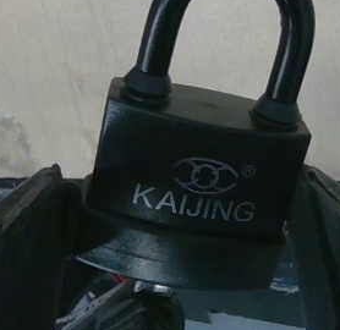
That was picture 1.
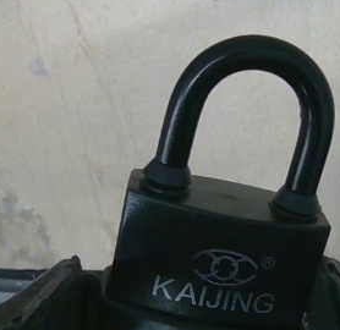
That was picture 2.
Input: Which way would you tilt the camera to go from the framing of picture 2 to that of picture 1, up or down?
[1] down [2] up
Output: [1] down
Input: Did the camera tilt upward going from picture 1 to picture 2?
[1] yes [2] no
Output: [1] yes
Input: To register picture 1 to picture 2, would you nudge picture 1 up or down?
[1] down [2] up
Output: [1] down
